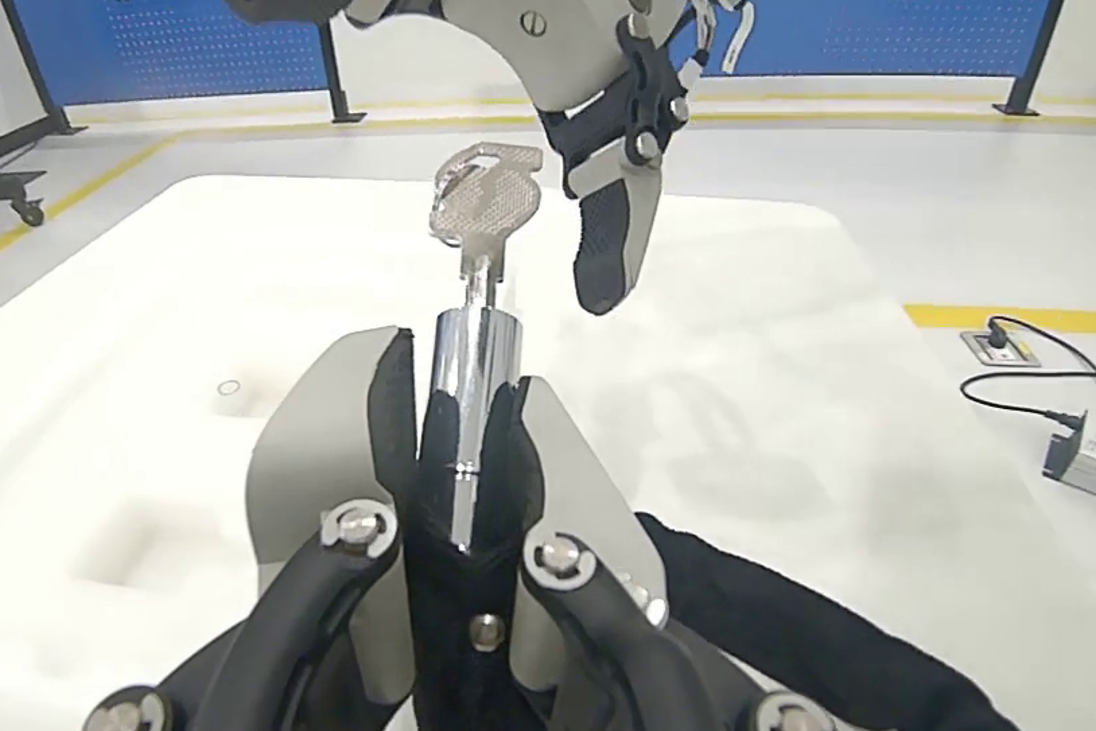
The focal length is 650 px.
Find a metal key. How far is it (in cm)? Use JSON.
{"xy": [486, 193], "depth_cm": 13.8}
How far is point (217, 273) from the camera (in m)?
0.389
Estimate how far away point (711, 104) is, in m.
2.765
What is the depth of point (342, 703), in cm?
8.3
